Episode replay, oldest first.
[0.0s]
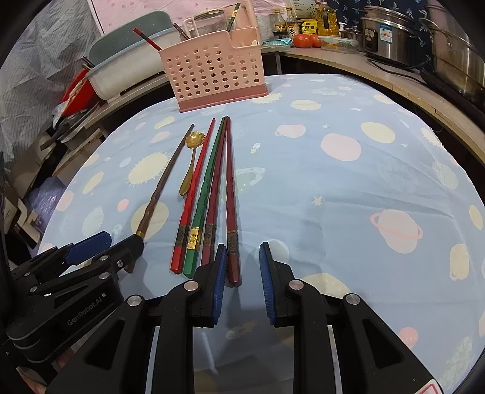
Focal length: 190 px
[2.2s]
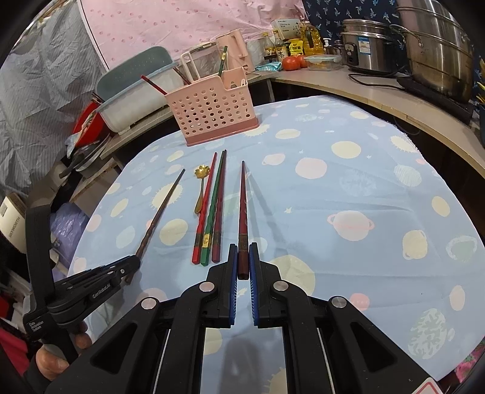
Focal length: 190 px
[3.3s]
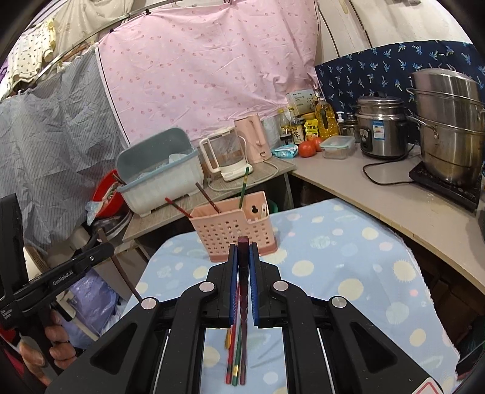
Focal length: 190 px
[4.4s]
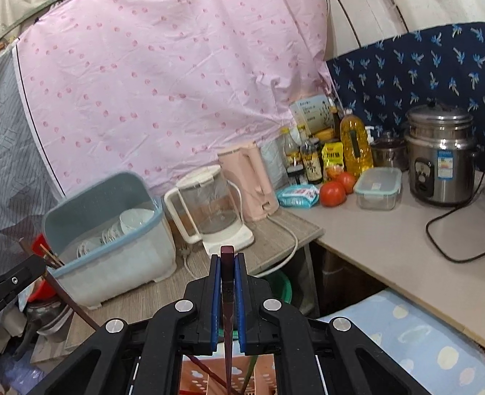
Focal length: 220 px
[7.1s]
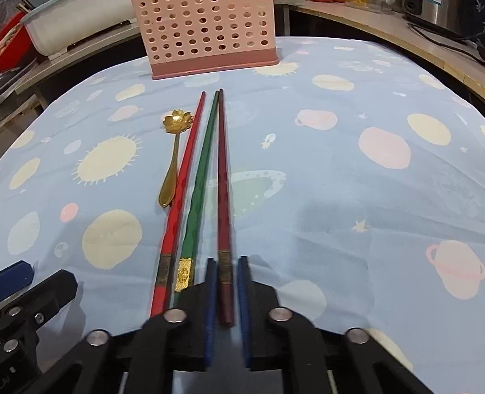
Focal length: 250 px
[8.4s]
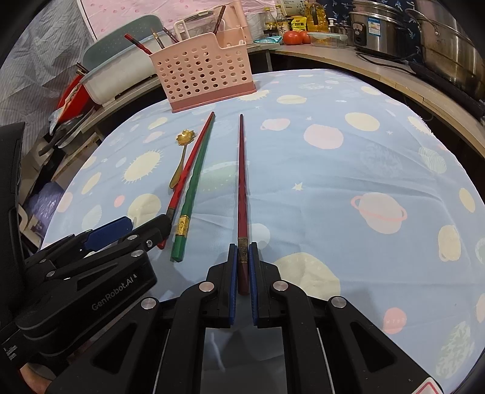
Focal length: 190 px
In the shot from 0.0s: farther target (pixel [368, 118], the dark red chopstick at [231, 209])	Pixel [368, 118].
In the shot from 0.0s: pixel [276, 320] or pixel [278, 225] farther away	Pixel [278, 225].
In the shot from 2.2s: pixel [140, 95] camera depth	580 millimeters.
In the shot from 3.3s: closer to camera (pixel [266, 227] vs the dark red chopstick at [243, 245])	The dark red chopstick at [243, 245].
